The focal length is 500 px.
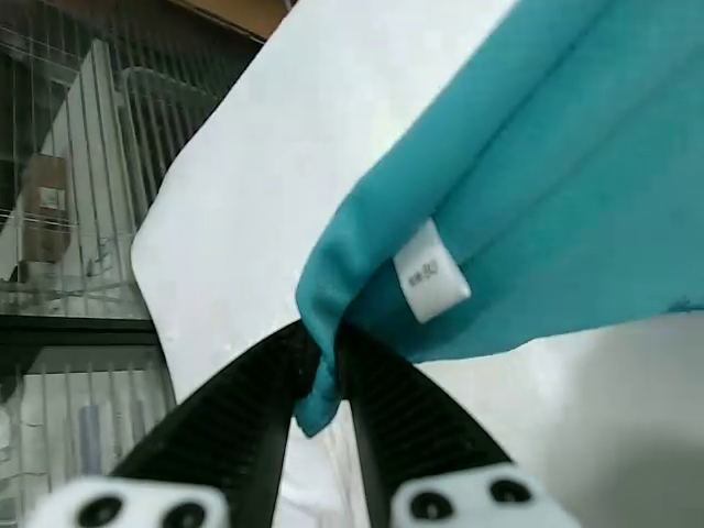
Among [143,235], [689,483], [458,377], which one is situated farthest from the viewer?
[143,235]

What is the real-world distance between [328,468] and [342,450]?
0.020 m

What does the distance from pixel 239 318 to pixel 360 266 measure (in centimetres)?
36.2

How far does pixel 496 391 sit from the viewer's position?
0.306 m

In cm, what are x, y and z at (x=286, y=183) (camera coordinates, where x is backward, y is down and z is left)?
(-44.9, -6.7, 4.8)

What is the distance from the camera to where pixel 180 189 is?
0.556m

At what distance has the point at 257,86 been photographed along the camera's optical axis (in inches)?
19.25

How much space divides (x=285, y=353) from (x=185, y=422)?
0.102 feet

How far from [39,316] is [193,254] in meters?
0.172

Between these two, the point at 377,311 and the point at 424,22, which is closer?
the point at 377,311

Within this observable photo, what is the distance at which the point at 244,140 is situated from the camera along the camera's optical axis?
0.493 metres

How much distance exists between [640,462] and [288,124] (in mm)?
361

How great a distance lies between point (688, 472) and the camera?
0.240m

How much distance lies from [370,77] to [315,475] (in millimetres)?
316

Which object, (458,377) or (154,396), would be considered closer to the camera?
(458,377)

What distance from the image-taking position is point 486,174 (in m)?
0.118

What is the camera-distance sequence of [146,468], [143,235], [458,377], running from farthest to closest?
[143,235] → [458,377] → [146,468]

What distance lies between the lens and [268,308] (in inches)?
17.49

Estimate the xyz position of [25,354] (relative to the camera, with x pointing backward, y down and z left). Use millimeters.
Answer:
(-531, 103, 333)

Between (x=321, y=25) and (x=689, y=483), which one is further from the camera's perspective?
(x=321, y=25)

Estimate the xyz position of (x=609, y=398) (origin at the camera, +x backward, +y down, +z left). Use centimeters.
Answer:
(-26.7, 7.5, -14.3)

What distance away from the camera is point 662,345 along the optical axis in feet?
0.842

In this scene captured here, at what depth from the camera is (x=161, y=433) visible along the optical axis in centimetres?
8.8
